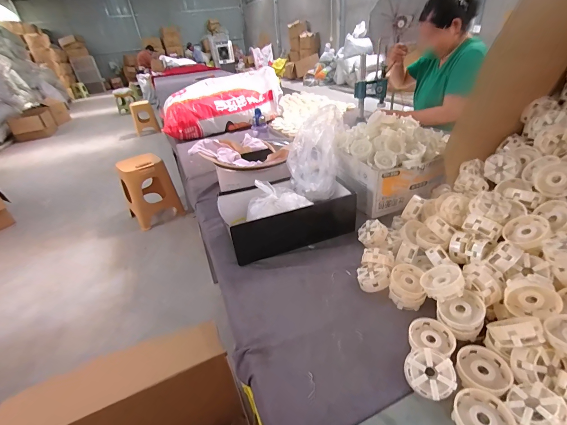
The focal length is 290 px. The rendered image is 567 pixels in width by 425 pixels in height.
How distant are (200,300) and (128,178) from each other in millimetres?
1164

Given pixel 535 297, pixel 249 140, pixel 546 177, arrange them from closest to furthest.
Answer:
pixel 535 297 → pixel 546 177 → pixel 249 140

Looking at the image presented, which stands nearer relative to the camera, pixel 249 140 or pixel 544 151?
pixel 544 151

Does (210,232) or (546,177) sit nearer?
(546,177)

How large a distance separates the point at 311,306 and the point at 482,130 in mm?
578

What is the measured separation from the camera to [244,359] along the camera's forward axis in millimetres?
508

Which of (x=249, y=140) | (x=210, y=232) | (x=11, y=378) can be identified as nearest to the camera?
(x=210, y=232)

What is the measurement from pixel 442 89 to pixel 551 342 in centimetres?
137.7

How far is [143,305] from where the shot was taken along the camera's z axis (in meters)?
1.627

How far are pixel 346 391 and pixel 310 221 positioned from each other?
0.383 m

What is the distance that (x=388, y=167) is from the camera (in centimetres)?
74.2

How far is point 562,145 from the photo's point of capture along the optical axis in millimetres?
625

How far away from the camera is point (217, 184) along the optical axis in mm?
1054

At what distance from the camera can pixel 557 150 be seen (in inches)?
24.81

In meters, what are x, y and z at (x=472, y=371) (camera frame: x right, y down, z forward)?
(0.292, 0.247, 0.447)

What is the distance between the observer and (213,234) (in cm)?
82.6

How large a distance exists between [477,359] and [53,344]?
5.859ft

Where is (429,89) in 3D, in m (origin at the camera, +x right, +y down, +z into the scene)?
(0.777, -0.652, 1.532)

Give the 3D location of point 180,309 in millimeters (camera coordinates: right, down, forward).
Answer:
(-586, 549, 1634)

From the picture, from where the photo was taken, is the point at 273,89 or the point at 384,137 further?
the point at 273,89

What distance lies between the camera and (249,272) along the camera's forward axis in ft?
2.221

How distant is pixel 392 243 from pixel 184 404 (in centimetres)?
80.9

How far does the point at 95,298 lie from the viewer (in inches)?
65.86
